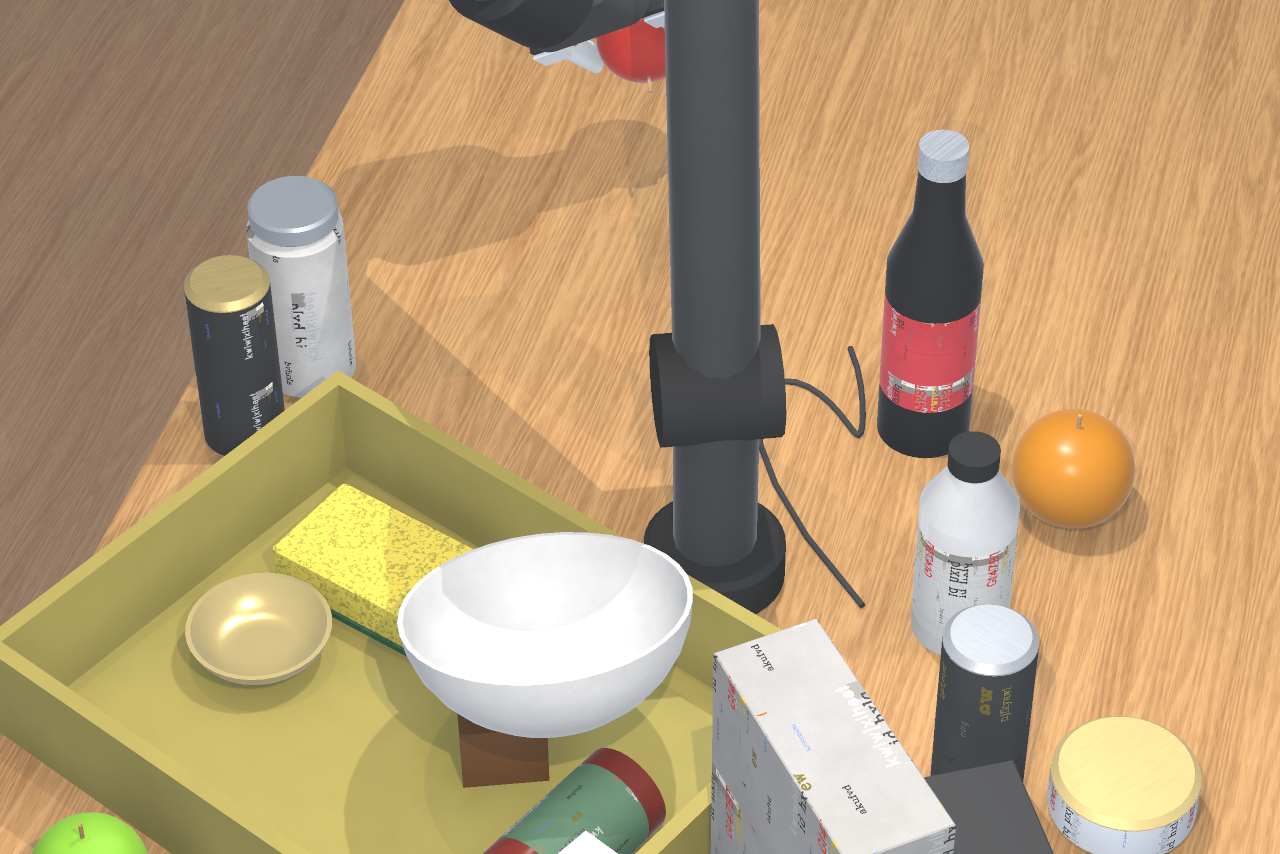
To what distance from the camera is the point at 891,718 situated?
187.6 centimetres

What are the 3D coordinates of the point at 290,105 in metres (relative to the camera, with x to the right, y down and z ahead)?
(-0.381, -0.351, 3.465)

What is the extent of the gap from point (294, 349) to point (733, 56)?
460 mm

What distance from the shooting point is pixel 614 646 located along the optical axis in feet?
6.023

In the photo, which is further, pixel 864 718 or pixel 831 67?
pixel 831 67

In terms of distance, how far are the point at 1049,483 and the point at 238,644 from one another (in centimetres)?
50.3

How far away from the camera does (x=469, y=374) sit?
2.098 m

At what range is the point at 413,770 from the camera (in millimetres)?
1845

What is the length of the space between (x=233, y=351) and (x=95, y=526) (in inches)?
42.01

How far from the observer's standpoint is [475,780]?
6.011 feet

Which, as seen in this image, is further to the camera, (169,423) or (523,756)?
(169,423)

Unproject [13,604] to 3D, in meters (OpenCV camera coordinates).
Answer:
(-0.576, 0.163, 2.923)

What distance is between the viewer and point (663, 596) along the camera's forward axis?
1.820 metres

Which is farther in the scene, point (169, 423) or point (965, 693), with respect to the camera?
point (169, 423)

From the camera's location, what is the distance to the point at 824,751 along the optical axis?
157.4 centimetres

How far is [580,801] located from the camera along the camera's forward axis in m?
1.755

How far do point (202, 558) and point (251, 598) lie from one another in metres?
0.043

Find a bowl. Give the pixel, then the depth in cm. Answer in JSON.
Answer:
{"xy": [547, 630], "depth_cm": 185.1}
